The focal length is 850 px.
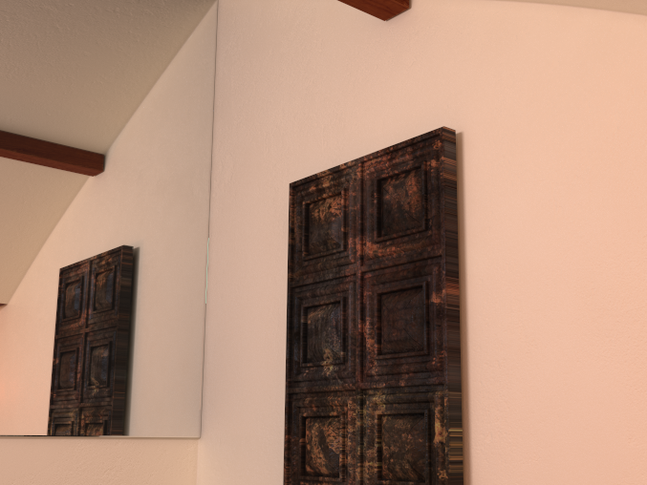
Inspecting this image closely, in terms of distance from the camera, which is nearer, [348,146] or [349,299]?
[349,299]

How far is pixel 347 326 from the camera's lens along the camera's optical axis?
2307 mm

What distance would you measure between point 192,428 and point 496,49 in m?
1.60

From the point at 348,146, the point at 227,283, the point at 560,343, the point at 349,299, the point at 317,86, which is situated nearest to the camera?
the point at 560,343

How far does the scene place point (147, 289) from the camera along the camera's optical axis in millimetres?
2871

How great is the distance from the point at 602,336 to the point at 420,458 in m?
0.54

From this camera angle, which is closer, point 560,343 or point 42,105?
point 560,343

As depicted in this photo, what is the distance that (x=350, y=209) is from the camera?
2.38 metres

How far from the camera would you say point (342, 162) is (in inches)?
100

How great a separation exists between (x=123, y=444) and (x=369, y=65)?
143cm

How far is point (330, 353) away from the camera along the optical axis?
233 centimetres

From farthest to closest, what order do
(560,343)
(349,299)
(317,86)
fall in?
(317,86)
(349,299)
(560,343)

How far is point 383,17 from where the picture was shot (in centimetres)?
250

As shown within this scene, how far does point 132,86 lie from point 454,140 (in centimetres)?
134

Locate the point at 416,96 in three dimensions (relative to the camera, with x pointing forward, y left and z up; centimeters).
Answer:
(235, -26, 40)

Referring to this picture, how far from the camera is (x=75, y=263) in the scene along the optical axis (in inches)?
107

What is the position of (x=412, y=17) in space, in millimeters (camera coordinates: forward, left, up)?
(2441, -252, 635)

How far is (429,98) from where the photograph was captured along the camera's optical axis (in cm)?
231

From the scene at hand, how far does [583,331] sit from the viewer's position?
179 cm

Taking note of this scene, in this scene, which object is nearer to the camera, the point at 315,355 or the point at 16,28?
the point at 315,355

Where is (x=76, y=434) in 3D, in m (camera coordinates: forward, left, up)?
(2.62, 0.77, -0.60)

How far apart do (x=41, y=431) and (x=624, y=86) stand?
1893 millimetres

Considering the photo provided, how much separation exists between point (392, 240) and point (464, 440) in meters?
0.56
